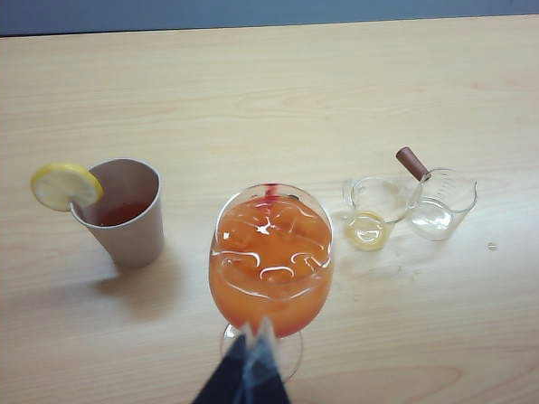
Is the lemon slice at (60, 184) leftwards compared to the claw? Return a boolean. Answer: True
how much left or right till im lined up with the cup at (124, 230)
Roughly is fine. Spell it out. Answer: Thirteen centimetres to the left
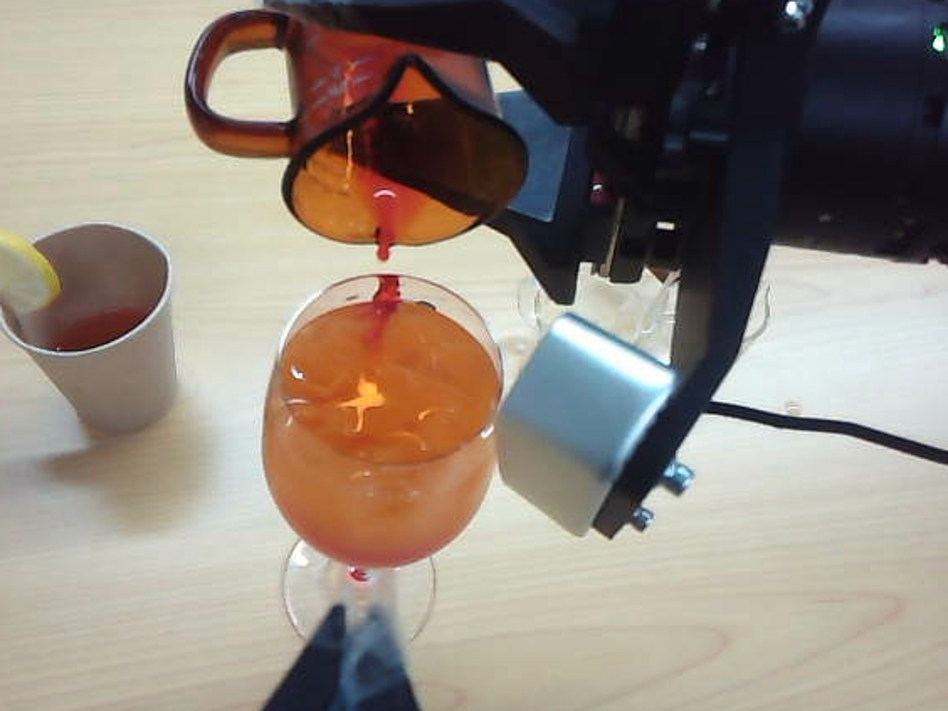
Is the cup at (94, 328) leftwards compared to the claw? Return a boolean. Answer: True
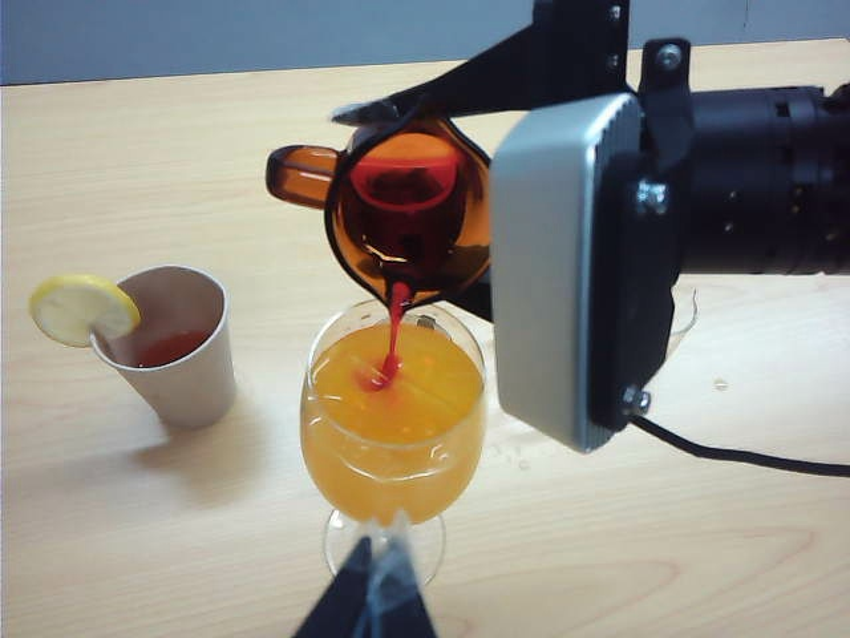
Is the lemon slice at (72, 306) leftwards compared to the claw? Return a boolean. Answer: True
